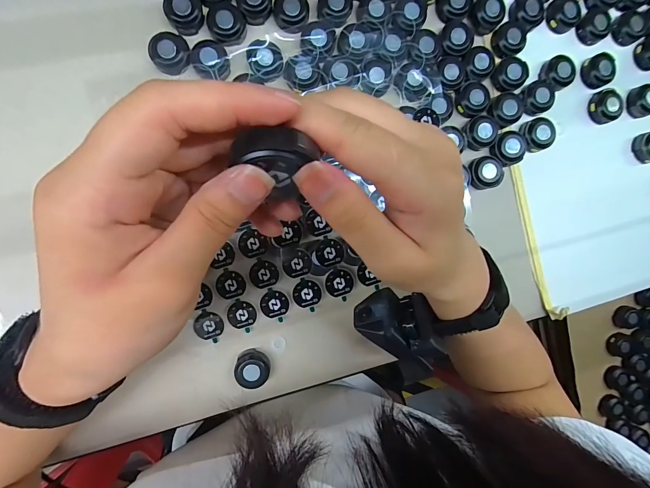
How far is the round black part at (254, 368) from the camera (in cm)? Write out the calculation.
Endpoints: (252, 348), (252, 389)
Actual size ≈ 3.5 cm
Apparent size = 389 - 348 = 41 px
Focal length ≈ 310 px
Depth = focal length * actual size / apparent size = 310 * 3.5 / 41 = 26.5 cm
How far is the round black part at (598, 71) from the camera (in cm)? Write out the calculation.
Endpoints: (598, 53), (598, 88)
Actual size ≈ 3.3 cm
Apparent size = 88 - 53 = 35 px
Depth = focal length * actual size / apparent size = 310 * 3.3 / 35 = 29.2 cm
